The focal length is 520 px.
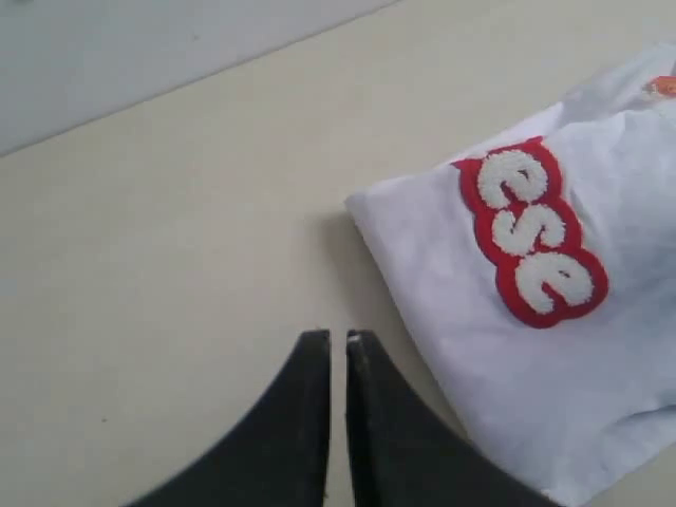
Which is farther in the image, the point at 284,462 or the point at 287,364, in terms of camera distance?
the point at 287,364

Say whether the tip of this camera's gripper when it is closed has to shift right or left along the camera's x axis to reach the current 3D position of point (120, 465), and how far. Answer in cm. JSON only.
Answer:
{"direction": "left", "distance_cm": 13.4}

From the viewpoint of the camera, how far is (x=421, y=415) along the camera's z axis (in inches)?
3.19

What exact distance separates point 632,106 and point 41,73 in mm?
437

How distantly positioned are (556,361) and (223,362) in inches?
8.25

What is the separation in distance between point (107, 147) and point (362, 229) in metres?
0.217

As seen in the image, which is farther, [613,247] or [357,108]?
[357,108]

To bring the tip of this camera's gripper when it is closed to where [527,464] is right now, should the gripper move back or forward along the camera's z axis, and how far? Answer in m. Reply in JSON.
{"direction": "forward", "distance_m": 0.173}

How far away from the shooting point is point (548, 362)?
31.1 cm

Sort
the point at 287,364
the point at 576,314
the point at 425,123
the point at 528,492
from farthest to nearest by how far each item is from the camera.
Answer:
the point at 425,123 → the point at 576,314 → the point at 287,364 → the point at 528,492

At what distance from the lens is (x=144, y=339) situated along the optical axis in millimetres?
355

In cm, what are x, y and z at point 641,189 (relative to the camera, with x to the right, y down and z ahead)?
(20.6, -2.7, 35.4)

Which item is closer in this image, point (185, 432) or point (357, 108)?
point (185, 432)

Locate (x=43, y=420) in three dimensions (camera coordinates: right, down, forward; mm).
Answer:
(-186, 122, 335)

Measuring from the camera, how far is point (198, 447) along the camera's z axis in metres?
0.328

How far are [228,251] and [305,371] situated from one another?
0.296 metres

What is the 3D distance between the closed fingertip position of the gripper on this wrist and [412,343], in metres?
0.242

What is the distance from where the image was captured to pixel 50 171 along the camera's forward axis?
40.9 cm

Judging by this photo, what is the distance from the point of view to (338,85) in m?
0.443

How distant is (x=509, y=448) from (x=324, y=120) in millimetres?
273

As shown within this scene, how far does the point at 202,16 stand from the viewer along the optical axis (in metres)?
0.391

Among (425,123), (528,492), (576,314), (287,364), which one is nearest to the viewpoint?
(528,492)

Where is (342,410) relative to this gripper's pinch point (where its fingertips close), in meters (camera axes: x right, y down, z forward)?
(0.003, 0.084, 0.217)

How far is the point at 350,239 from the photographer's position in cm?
38.5

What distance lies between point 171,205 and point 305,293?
12.5 centimetres

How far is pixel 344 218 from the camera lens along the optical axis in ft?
1.285

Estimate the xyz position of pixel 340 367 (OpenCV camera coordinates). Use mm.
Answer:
(3, 91, 347)
